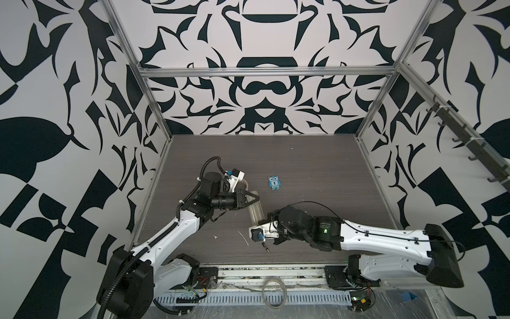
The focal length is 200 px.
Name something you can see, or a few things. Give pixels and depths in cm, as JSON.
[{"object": "blue owl toy block", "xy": [274, 181], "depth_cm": 100.4}]
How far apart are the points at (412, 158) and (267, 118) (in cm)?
71.8
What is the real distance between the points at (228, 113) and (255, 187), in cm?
45.1
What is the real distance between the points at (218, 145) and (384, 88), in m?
0.941
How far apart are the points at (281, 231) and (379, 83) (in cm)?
89.6
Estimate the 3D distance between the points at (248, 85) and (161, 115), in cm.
52.7
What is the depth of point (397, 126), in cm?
95.8
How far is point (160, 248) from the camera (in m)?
0.459
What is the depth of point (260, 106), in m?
1.110
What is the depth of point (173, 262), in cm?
61.5
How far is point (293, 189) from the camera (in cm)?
100.4
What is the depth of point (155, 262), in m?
0.442
